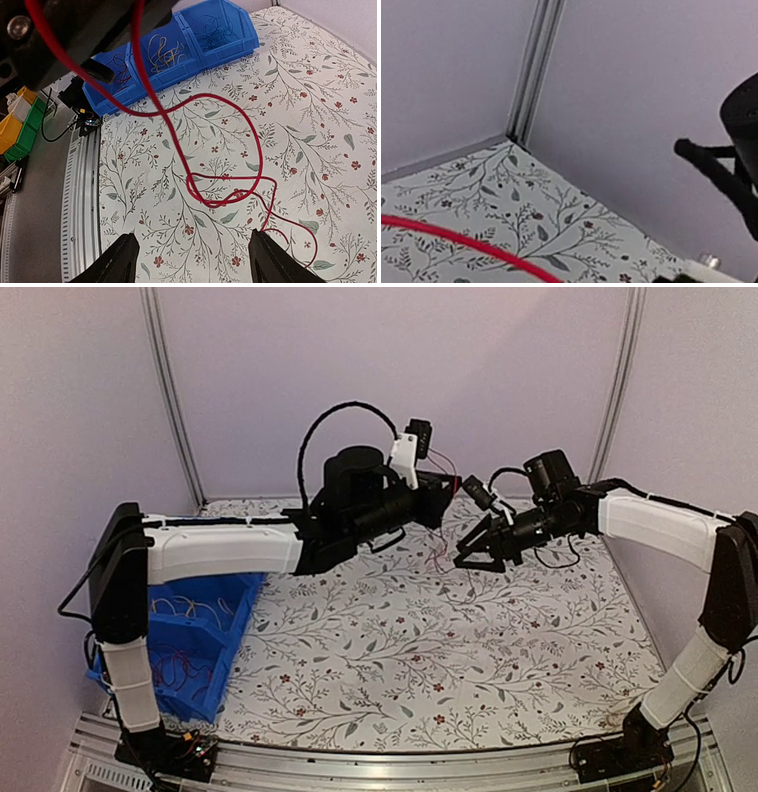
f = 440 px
Prompt: Of the spot at [740, 135] and the spot at [418, 46], which one is farther from the camera?
Response: spot at [418, 46]

Prompt: What's the distance to the spot at [757, 54] from the camera position? [m] Just the number.
Response: 0.531

Prompt: dist the spot at [757, 54] to the spot at [538, 2]? [m] Just the number.
Response: 0.356

Prompt: depth of the spot at [580, 2]
[m] Just the number.
Response: 0.673

Prompt: In terms of distance from the camera, does the spot at [538, 2] exceed the spot at [470, 270]? (yes/no)
Response: yes

Prompt: please estimate depth for the spot at [434, 180]
[m] Just the number.
Response: 0.609

